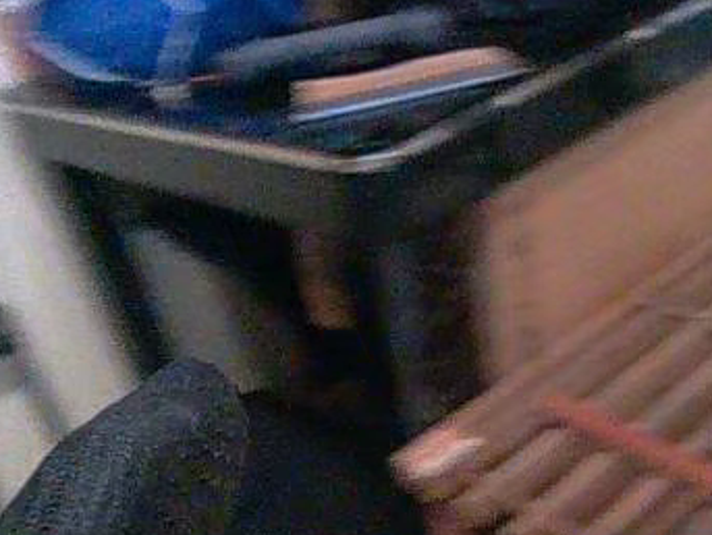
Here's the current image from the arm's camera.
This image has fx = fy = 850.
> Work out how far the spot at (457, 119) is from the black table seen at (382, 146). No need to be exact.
~6 cm
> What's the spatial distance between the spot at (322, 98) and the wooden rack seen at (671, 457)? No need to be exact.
~35 cm
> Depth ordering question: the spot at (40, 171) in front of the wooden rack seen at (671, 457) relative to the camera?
no
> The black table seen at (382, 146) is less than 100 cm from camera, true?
yes
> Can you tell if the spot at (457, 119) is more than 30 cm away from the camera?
yes
